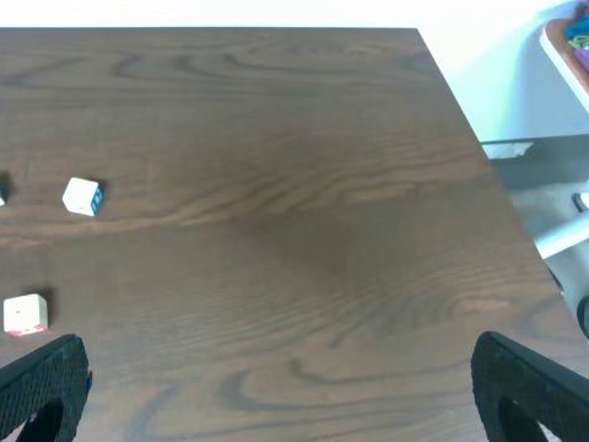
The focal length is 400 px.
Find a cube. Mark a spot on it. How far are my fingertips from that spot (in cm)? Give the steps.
Where the fingertips would meet: at (272, 365), depth ≈ 9.5 cm
Cube: at (82, 198), depth ≈ 44.5 cm
Ahead = object depth - fingertip depth = 44.5 - 9.5 = 35.0 cm
Right of the fingertips ≈ -21.4 cm
Down from the fingertips ≈ -5.8 cm
Straight-line distance = sqrt(ahead^2 + right^2 + down^2) = sqrt(35.0^2 + (-21.4)^2 + (-5.8)^2) = 41.4 cm
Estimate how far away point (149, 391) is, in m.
0.400
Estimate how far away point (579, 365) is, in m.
0.507
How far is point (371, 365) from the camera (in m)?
0.454
